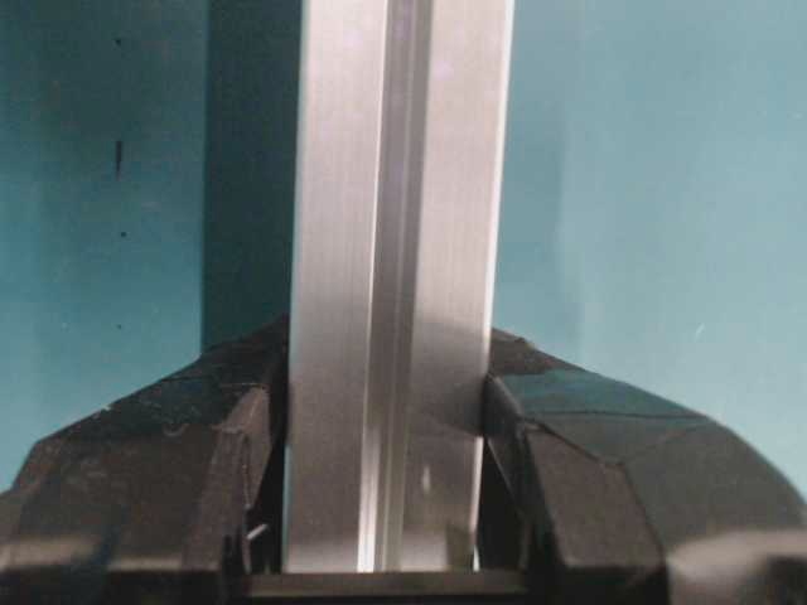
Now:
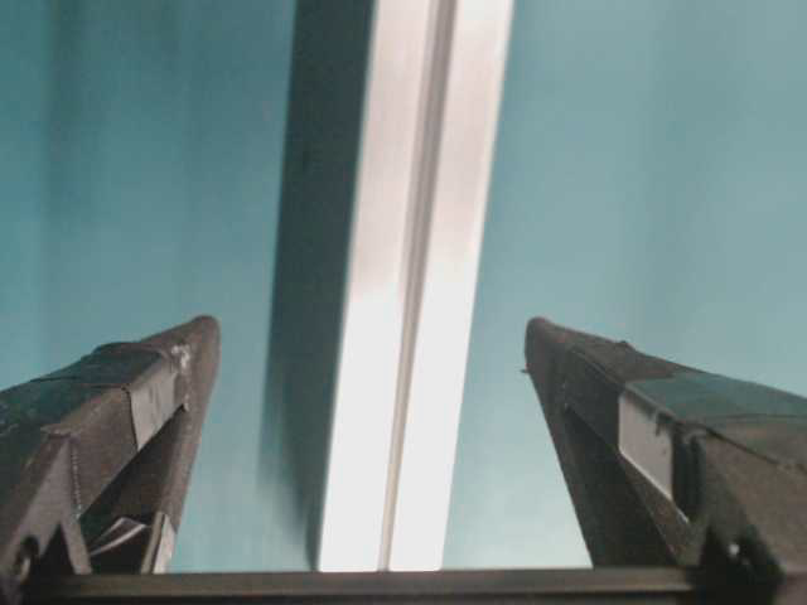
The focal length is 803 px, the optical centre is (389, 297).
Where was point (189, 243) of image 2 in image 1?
out of view
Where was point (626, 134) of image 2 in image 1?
[600, 76]
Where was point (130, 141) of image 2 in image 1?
out of view
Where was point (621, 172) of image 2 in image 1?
[594, 132]
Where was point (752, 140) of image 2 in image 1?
[782, 80]
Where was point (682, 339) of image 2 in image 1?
[688, 369]
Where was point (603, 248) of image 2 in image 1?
[572, 245]
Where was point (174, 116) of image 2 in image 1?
out of view
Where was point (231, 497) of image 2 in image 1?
out of view
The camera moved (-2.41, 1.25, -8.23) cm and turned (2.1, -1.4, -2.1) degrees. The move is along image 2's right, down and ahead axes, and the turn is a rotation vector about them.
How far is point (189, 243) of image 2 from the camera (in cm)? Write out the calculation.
In image 1: out of view, so can't triangulate
Depth by eye ~ 25.5 cm
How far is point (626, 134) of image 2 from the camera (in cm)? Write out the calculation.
In image 1: (600, 76)
Lens distortion: small
Without the rotation = (600, 76) rotated by (-2.1, 1.4, 2.1) degrees = (626, 114)
Shift in y = 114 - 134 = -20 px
Pixels from centre = 114 - 297 = -183 px
Depth = (focal length * move down - pixels from centre * move ahead) / shift = (803 * 1.25 - (-183) * (-8.23)) / (-20) = (1003.75 - 1506.09) / (-20) = -502.34 / (-20) = 25.1 cm
